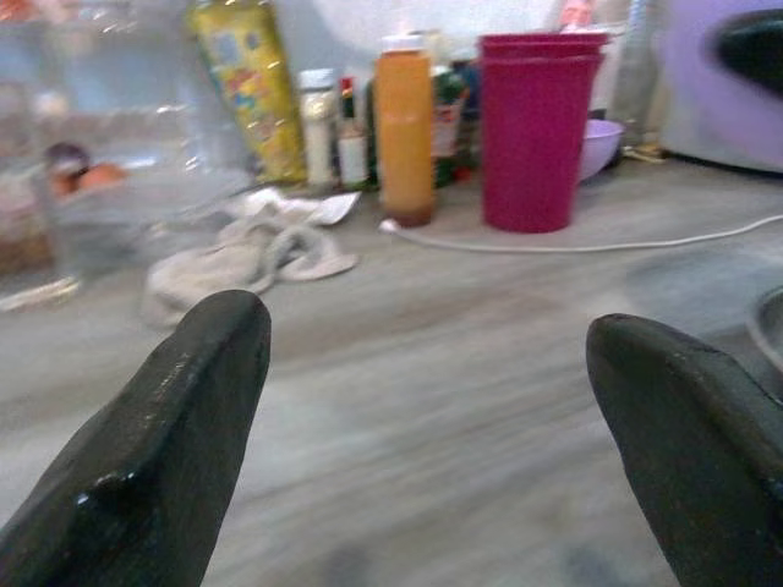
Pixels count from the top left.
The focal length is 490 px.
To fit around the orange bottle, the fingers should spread 0.051 m.
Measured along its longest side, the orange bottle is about 0.161 m.
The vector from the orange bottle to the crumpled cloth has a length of 0.181 m.
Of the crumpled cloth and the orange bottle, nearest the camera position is the crumpled cloth.
